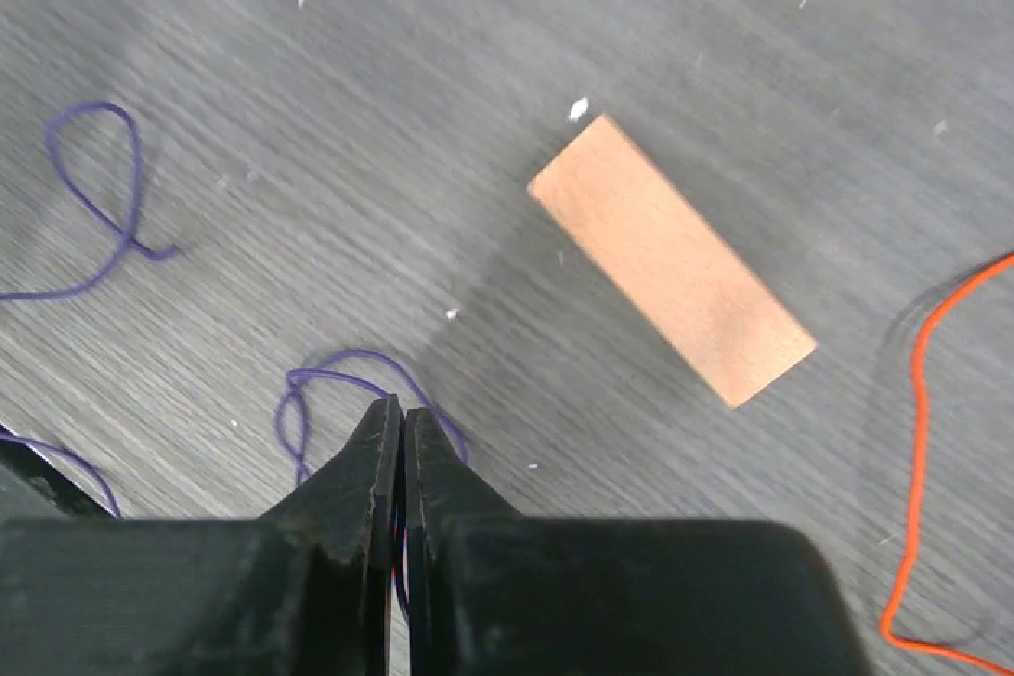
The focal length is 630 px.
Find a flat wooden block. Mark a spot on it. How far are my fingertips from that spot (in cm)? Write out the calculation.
Where the fingertips would meet: at (400, 419), depth ~ 14.9 cm
Flat wooden block: at (672, 279), depth ~ 14.9 cm
Ahead = object depth - fingertip depth = 14.9 - 14.9 = 0.0 cm
Right of the fingertips ~ 6.5 cm
Down from the fingertips ~ -3.3 cm
Distance = sqrt(ahead**2 + right**2 + down**2) = sqrt(0.0**2 + 6.5**2 + (-3.3)**2) = 7.3 cm
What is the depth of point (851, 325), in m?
0.155
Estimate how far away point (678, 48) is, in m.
0.152
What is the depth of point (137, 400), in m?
0.203
